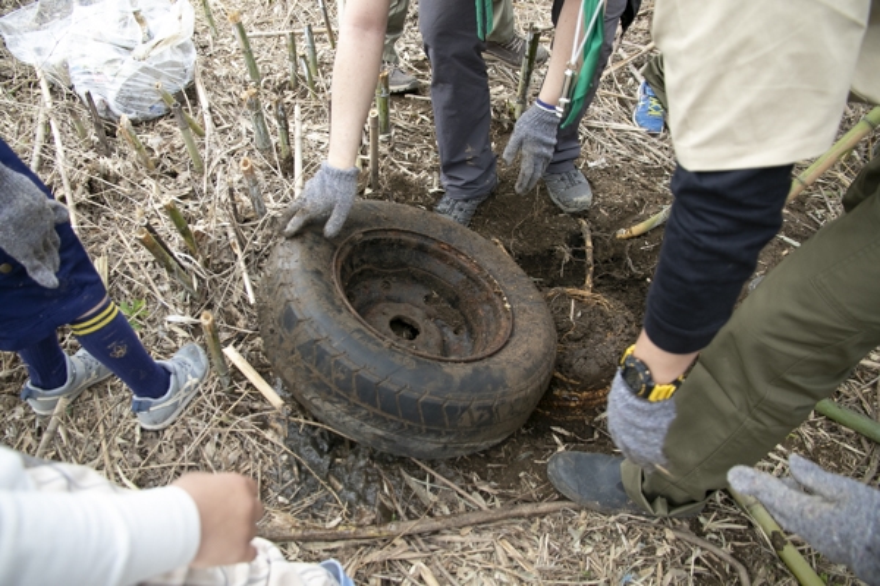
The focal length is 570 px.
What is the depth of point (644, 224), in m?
3.070
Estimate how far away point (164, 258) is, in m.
2.295
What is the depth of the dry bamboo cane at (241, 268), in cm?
258.0
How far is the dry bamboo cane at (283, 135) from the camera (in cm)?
299.8
